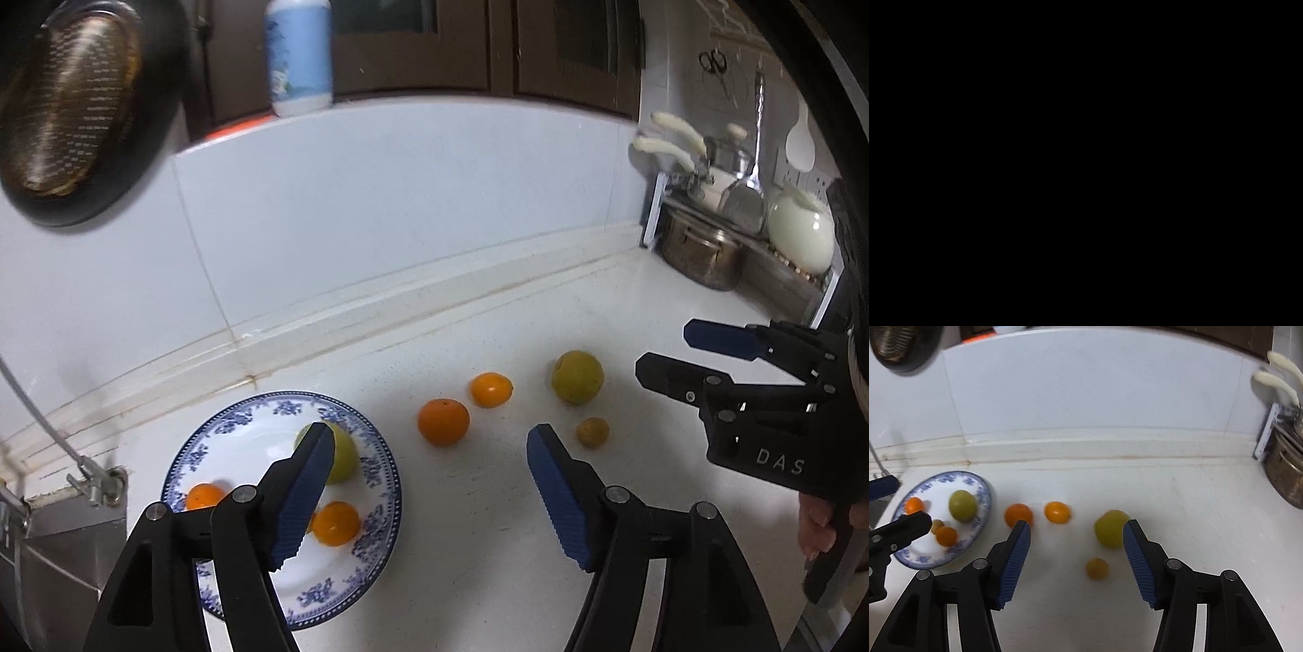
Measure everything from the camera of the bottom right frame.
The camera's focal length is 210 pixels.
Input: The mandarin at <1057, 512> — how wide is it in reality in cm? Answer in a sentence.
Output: I'd put it at 3.7 centimeters.
